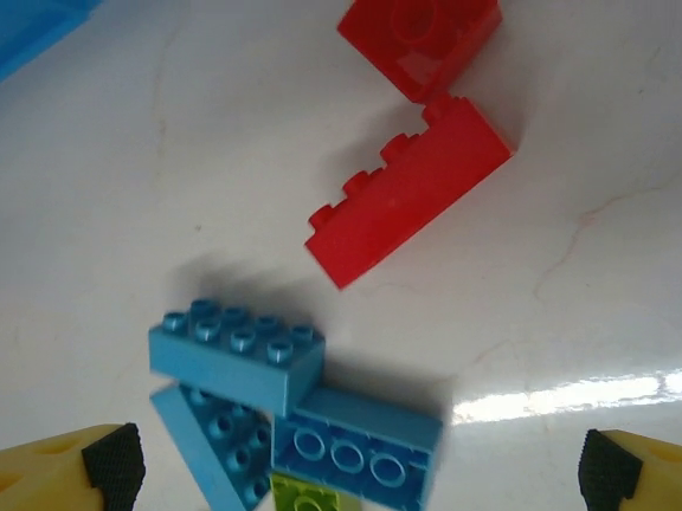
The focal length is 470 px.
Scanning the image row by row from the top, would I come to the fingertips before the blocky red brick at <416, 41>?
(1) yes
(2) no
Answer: (2)
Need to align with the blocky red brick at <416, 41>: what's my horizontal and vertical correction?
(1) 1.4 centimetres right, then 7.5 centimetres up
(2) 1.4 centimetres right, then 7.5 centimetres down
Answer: (1)
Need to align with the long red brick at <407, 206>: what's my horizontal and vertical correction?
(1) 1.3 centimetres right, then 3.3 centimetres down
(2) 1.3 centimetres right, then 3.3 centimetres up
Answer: (2)
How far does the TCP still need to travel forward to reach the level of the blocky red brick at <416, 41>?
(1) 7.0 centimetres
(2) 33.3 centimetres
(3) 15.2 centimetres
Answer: (1)
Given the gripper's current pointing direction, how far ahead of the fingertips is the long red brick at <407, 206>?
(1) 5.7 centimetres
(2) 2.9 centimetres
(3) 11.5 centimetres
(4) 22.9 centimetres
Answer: (1)
